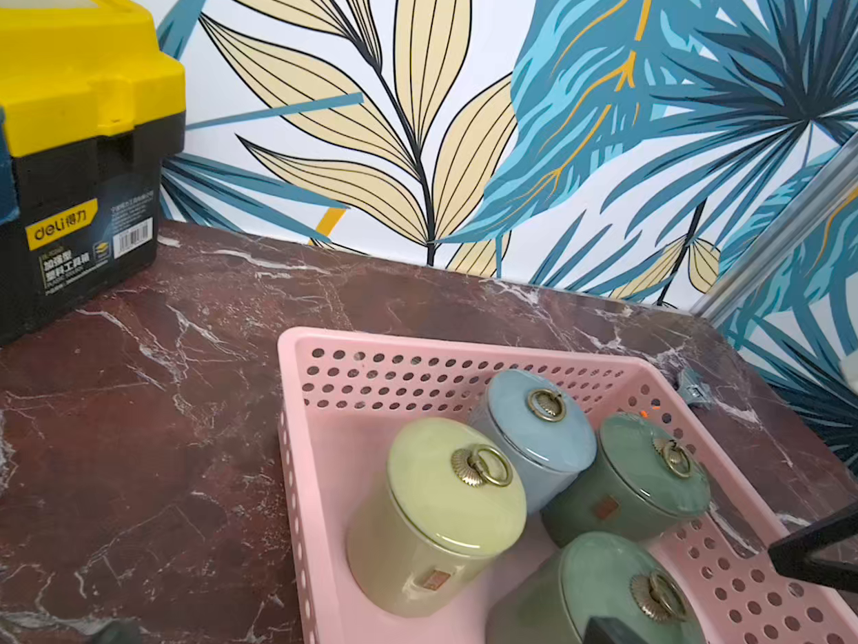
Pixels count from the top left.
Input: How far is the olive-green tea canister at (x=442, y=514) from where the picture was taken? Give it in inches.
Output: 9.0 inches
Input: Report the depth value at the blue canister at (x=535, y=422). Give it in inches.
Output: 11.5 inches
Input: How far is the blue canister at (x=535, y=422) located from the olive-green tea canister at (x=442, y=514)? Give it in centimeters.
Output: 10.1 centimeters
